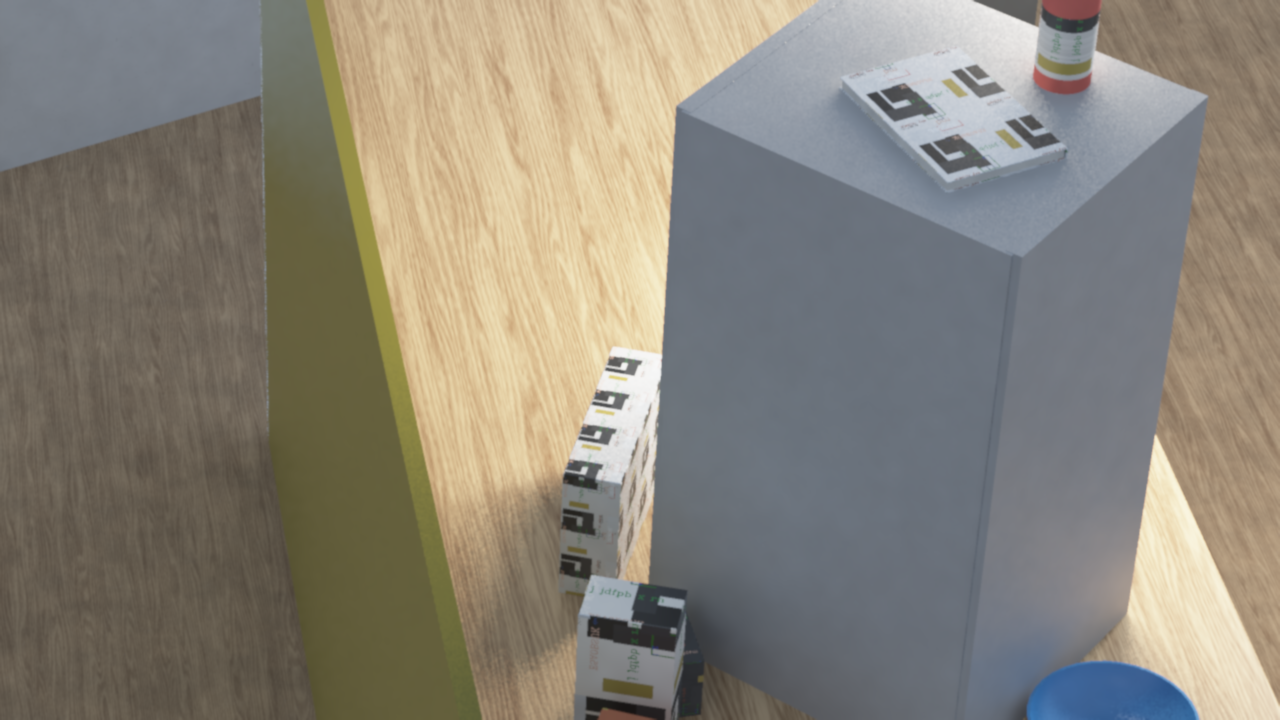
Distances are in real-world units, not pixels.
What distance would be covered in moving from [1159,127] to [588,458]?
0.68 meters

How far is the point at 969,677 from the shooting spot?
3627 millimetres

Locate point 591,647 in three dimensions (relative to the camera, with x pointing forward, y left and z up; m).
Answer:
(3.652, 0.045, -0.267)

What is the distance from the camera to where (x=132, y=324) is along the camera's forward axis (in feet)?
18.56

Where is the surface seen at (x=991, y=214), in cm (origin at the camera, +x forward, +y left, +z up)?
(338.6, -30.3, 12.5)

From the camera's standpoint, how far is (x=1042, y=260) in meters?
3.38

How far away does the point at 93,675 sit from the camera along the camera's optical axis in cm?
506.1

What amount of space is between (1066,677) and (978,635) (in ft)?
0.75

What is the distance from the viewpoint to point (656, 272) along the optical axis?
14.262 feet

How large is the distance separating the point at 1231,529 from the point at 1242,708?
159.8 cm

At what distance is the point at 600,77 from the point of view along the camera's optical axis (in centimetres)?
465.4

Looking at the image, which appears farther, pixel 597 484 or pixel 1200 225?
pixel 1200 225

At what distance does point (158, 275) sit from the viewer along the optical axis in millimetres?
5755

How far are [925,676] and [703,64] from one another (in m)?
1.23

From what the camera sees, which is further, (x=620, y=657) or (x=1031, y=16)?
(x=1031, y=16)

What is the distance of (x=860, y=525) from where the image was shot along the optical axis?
3611mm

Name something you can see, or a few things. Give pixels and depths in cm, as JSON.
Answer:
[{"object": "box", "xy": [610, 472], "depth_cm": 382.2}]

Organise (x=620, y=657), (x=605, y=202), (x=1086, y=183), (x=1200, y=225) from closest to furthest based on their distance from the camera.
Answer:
(x=1086, y=183) < (x=620, y=657) < (x=605, y=202) < (x=1200, y=225)
